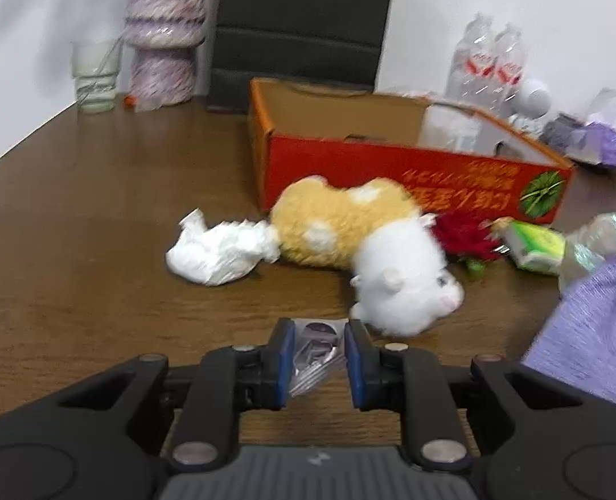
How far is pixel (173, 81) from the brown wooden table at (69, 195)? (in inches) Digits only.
12.9

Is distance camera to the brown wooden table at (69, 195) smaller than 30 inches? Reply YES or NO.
YES

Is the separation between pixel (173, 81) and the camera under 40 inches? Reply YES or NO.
YES

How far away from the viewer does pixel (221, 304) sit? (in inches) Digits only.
10.1

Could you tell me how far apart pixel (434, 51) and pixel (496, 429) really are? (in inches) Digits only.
30.5

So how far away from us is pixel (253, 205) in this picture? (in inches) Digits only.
14.6

